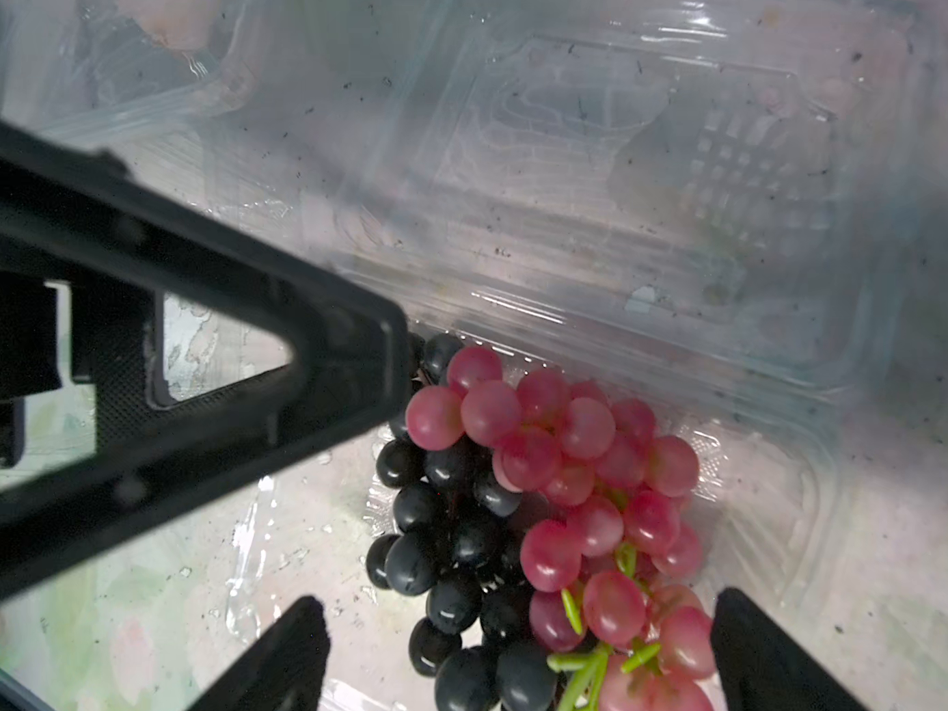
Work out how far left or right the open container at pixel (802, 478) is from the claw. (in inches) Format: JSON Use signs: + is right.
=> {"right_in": 4.2}
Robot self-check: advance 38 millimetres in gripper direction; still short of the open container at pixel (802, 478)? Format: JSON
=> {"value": true}
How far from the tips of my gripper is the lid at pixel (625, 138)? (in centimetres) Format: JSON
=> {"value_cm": 16.2}
